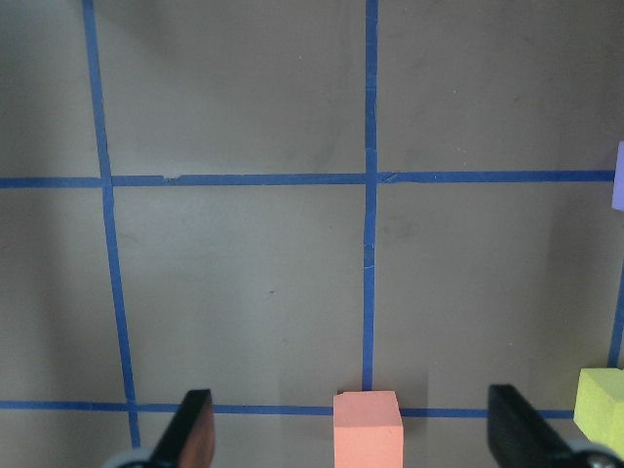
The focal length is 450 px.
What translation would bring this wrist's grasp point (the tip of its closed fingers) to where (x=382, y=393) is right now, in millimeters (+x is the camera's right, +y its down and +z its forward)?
(56, 100, 287)

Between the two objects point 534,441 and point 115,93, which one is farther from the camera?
point 115,93

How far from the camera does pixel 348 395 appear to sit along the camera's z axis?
446mm

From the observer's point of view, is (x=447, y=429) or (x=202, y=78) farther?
(x=447, y=429)

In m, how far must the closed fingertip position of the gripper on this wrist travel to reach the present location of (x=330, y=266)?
0.268

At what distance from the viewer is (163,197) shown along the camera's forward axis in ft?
1.378

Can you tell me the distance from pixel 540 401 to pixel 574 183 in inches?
8.49

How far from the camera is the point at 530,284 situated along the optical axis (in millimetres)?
421

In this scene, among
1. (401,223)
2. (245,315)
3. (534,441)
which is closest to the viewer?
(534,441)

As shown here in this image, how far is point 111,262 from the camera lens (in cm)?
43.7

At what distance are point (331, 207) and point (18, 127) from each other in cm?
29.5

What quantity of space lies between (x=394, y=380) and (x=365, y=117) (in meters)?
0.256

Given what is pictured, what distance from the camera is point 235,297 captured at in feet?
1.440

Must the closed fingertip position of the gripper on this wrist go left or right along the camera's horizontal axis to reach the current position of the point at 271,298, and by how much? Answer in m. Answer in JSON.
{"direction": "left", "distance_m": 0.053}

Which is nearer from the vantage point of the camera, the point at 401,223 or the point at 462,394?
the point at 401,223

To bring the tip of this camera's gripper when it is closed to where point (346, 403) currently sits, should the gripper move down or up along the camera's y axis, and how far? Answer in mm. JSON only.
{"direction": "down", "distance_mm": 104}

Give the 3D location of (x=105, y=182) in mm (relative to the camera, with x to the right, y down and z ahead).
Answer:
(-193, -47, 420)

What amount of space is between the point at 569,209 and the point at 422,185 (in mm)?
132

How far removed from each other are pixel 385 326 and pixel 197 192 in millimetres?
218

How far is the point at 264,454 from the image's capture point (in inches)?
18.80

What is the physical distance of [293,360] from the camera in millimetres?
451

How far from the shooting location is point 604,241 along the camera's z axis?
408 millimetres

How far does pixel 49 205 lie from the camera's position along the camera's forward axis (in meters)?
0.428

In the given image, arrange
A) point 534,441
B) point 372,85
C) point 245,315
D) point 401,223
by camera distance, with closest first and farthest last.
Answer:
point 534,441 < point 372,85 < point 401,223 < point 245,315

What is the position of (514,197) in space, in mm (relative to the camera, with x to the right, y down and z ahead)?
(178, -33, 403)

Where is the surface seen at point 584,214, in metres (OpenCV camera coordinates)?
(0.241, -0.017, 0.404)

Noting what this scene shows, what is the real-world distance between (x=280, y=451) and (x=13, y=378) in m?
0.291
